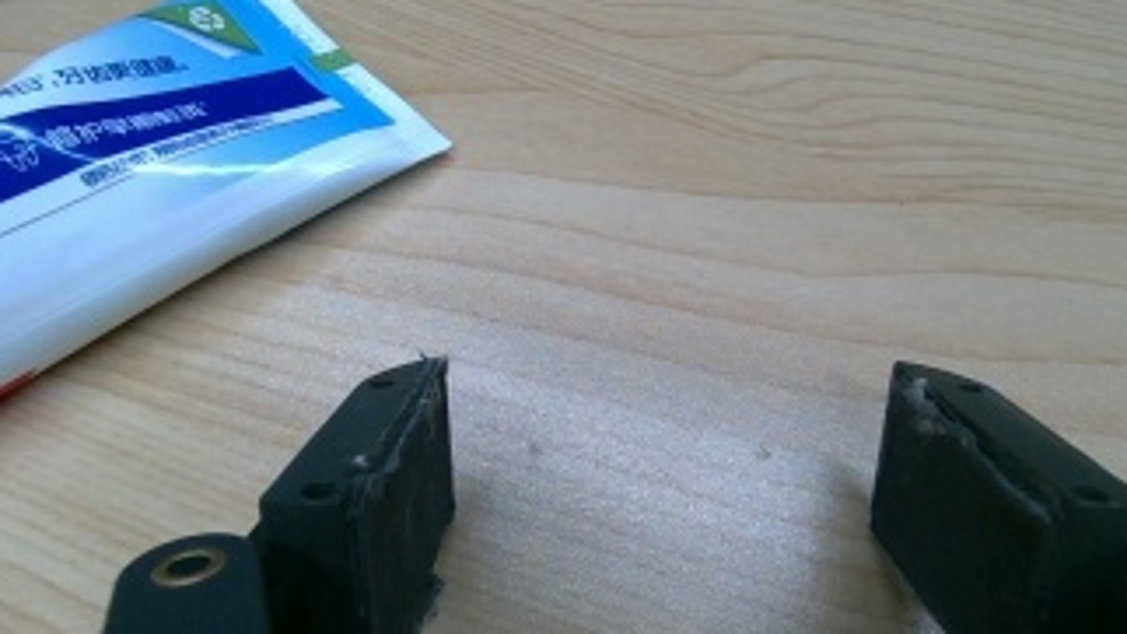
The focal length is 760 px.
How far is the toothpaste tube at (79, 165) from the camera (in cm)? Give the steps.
Physical size ≈ 4.1 cm
Opposite edges: (25, 67), (155, 303)
Size in the image = √((155 - 25)² + (303 - 67)²) = 269 px
Distance from the camera = focal length × physical size / size in the image = 760 × 4.1 / 269 = 11.6 cm
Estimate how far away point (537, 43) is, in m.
0.16
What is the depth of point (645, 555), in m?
0.11
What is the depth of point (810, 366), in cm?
12.0
